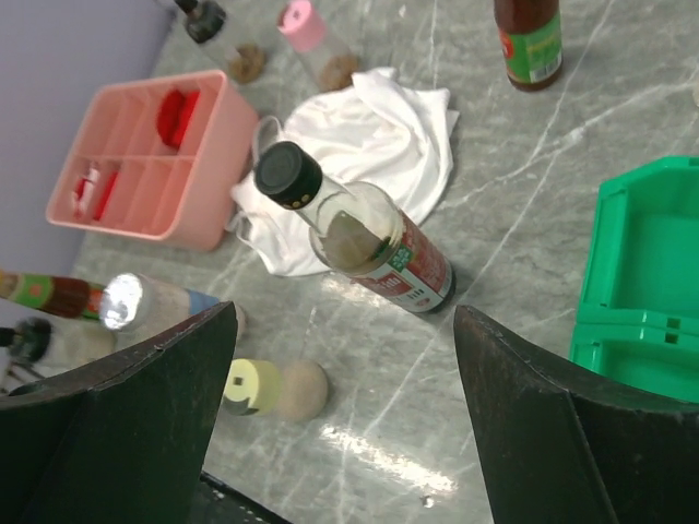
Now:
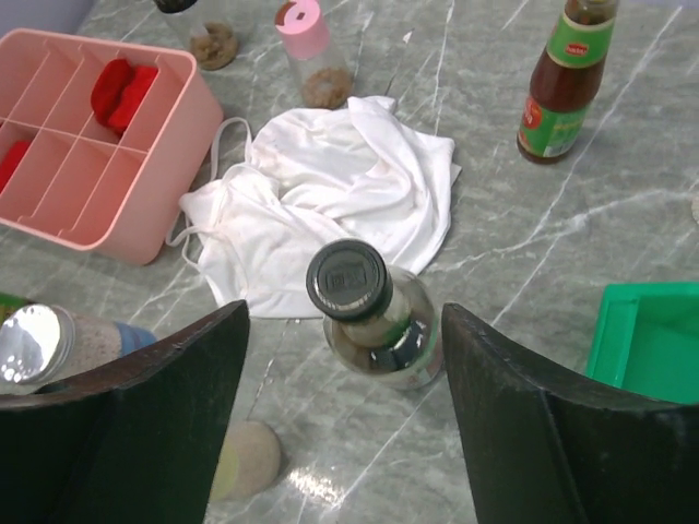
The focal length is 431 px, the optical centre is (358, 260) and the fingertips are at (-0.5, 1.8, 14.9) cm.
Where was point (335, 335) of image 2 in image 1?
[320, 245]
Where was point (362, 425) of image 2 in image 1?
[392, 351]
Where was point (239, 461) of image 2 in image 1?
[296, 391]
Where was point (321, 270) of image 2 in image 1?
[263, 167]
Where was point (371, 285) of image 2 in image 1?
[295, 166]
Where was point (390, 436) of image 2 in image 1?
[417, 357]
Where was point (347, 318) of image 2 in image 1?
[283, 193]
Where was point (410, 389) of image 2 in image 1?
[425, 310]
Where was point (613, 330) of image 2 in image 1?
[606, 223]
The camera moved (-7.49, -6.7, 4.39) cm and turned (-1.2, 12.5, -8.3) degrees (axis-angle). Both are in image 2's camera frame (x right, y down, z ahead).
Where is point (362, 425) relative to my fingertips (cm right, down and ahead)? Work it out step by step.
Match in image 1: (392, 351)
Lens distortion: small
Corrected for the turn = (392, 351) rotated by (1.2, -12.5, 8.3) degrees = (285, 340)
Parallax in y = 340 - 425 = -85 px
Pixels from centre = 340 - 260 = 80 px
Depth = (focal length * move down - pixels from centre * move ahead) / parallax = (431 * (-6.7) - 80 * 4.39) / (-85) = (-2887.7 - 351.2) / (-85) = -3238.9 / (-85) = 38.1 cm
Right of the camera = (x - centre x) * depth / focal length = (362 - 358) * 38.1 / 431 = 0.4 cm
Down from the camera = (y - centre y) * depth / focal length = (425 - 260) * 38.1 / 431 = 14.6 cm
From the fingertips = (right, down, depth) - fingertips = (0.4, 14.6, 38.1) - (-0.5, 1.8, 14.9) = (0.9, 12.8, 23.2) cm
Would closing now pinch that exact spot? no
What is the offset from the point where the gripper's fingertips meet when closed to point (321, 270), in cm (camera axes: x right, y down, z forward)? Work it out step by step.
Match in image 1: (263, 167)
Lens distortion: small
Corrected for the turn = (263, 167) rotated by (1.2, -12.5, 8.3) degrees = (174, 129)
Parallax in x = 174 - 321 = -147 px
Pixels from centre = 174 - 358 = -184 px
Depth = (focal length * move right - pixels from centre * move ahead) / parallax = (431 * (-7.49) - (-184) * 4.39) / (-147) = (-3228.19 - (-807.76)) / (-147) = -2420.43 / (-147) = 16.5 cm
Right of the camera = (x - centre x) * depth / focal length = (321 - 358) * 16.5 / 431 = -1.4 cm
Down from the camera = (y - centre y) * depth / focal length = (270 - 260) * 16.5 / 431 = 0.4 cm
From the fingertips = (right, down, depth) - fingertips = (-1.4, 0.4, 16.5) - (-0.5, 1.8, 14.9) = (-0.9, -1.4, 1.6) cm
Would closing now pinch that exact spot? no
